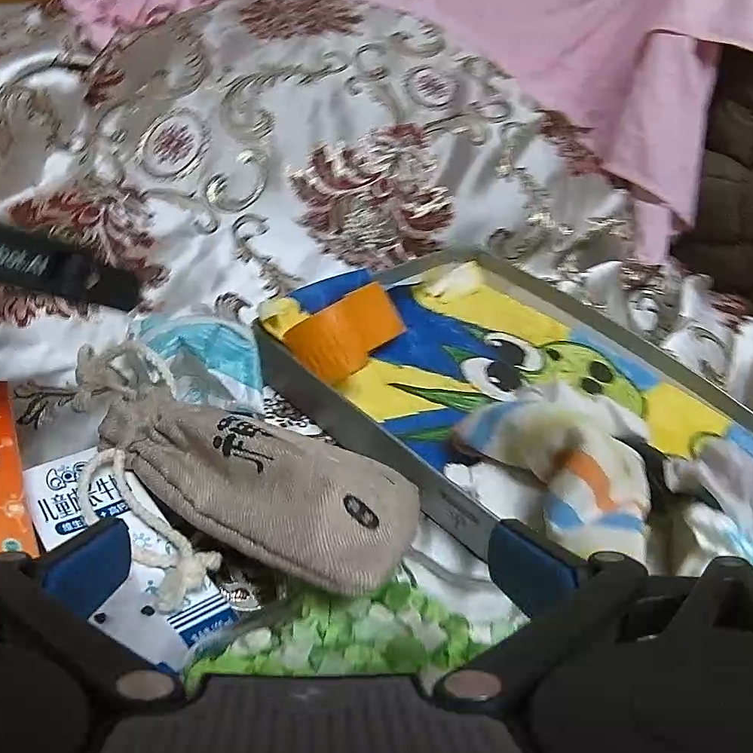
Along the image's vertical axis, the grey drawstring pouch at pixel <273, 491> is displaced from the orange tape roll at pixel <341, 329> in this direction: down.
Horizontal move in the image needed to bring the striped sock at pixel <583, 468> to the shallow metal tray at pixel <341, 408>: left.
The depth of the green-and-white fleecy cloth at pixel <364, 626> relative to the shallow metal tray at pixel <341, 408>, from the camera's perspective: closer.
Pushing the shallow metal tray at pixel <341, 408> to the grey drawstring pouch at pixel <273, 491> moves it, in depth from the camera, closer
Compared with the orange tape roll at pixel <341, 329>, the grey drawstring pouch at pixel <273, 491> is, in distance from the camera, closer.
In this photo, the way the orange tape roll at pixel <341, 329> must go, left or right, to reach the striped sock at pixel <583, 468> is right.
